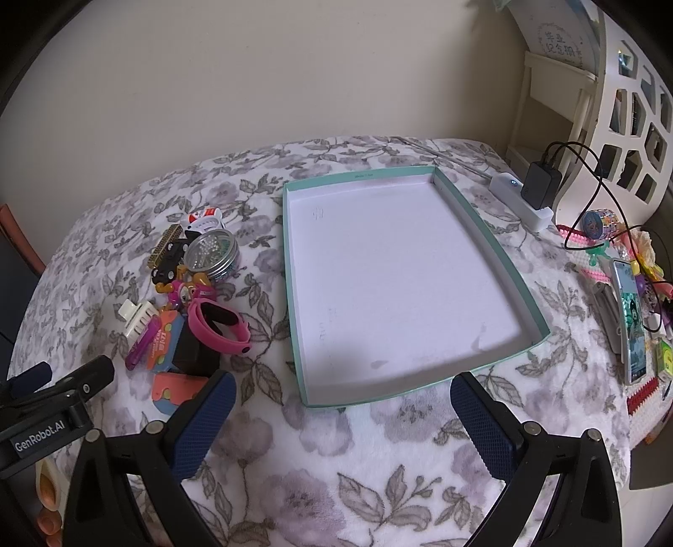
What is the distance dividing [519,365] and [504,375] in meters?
0.021

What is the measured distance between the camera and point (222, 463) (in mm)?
169

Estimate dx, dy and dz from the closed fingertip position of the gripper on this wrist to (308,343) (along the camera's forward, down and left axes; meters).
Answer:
(0.099, 0.005, 0.030)

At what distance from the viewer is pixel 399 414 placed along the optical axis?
0.622 ft

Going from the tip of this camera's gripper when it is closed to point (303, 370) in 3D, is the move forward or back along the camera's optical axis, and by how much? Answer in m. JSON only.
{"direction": "forward", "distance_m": 0.084}

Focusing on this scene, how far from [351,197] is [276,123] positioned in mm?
305

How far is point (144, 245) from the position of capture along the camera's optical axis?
0.339 meters

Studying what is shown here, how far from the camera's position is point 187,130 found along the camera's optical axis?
0.433 m

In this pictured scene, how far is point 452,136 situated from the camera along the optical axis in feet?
1.576

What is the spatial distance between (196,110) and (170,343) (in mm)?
523

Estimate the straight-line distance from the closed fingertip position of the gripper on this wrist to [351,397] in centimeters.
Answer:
8.4

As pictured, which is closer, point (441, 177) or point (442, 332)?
point (442, 332)

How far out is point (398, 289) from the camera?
25.3cm

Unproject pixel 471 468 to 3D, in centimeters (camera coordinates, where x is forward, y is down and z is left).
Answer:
(15.5, 13.8, -10.5)

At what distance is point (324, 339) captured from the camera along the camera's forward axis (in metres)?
0.229

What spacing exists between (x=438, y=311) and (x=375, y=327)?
0.064 metres

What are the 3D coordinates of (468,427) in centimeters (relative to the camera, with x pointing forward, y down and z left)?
(8.5, 5.2, -5.1)

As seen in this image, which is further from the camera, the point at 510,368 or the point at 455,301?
the point at 455,301

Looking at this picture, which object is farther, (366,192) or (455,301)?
(366,192)

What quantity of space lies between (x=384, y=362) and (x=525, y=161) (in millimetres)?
558

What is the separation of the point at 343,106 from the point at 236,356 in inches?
20.09

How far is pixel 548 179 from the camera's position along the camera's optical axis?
0.773ft

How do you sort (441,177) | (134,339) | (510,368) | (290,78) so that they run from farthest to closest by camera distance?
(290,78)
(441,177)
(134,339)
(510,368)

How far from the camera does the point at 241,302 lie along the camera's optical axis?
0.261 m

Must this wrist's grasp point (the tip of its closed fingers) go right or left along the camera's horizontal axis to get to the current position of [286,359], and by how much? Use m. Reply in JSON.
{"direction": "left", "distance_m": 0.050}

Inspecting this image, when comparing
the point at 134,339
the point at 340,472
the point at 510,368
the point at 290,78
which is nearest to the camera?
the point at 340,472

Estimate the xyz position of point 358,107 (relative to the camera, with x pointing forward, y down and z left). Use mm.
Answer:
(438, -396, -36)
